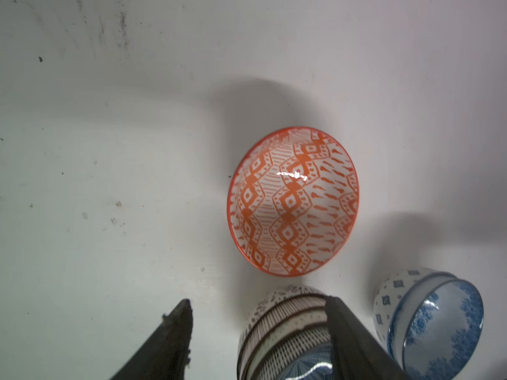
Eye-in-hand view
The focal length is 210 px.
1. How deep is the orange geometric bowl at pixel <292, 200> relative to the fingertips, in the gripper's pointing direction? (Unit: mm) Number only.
131
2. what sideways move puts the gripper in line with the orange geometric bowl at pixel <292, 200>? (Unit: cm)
right 3.2
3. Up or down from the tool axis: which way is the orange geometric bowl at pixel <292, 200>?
down
